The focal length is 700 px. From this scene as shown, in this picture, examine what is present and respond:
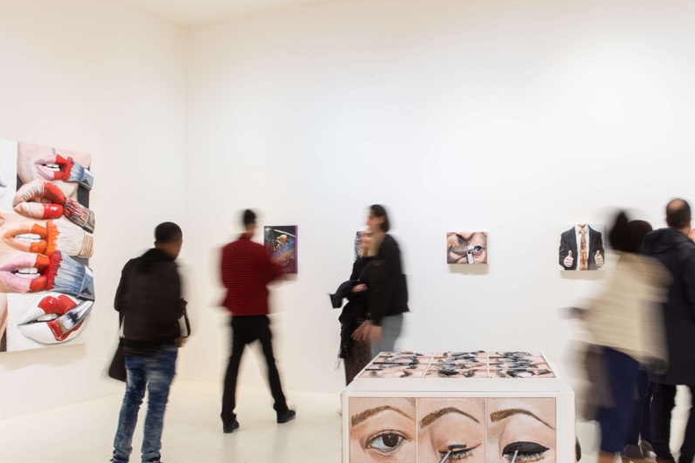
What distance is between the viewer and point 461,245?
6214 mm

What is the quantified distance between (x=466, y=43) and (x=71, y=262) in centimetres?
407

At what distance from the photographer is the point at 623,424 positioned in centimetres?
312

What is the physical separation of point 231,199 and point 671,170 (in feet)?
14.3

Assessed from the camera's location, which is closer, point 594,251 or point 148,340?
point 148,340

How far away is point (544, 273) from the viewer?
5.89m

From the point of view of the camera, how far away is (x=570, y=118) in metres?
5.90

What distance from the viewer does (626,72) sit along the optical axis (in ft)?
18.8

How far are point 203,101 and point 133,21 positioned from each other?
3.37 feet

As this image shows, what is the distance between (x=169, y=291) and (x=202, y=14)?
4.42m

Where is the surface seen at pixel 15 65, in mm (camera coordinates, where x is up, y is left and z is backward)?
(1375, 2760, -6181)

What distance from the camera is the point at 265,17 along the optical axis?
745 cm

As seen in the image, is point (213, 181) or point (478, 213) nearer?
point (478, 213)

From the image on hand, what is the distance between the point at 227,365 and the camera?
5380 mm

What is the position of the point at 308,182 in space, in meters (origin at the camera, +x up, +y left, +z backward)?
(0.49, 0.38, -7.08)

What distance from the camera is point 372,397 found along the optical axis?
2452mm

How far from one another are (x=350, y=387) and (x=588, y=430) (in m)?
3.19

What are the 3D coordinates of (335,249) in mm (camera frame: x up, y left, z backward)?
(-177, 114, -6858)

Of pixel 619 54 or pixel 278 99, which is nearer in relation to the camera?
pixel 619 54

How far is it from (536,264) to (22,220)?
436cm

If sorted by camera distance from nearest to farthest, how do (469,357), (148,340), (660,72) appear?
(469,357), (148,340), (660,72)

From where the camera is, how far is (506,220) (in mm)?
6086

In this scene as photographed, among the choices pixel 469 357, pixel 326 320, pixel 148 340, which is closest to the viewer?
pixel 469 357
